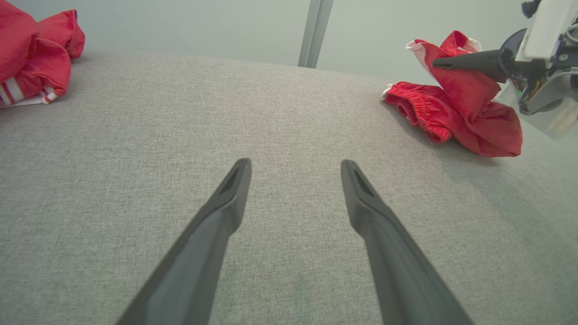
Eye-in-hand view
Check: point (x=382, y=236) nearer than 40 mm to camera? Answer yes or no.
no
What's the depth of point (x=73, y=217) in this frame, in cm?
15.0 cm
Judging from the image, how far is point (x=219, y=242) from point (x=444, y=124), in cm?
30.3 cm
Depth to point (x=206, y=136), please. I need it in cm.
22.4 cm
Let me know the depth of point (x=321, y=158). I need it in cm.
23.2 cm
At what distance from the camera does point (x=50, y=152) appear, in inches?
7.0 in
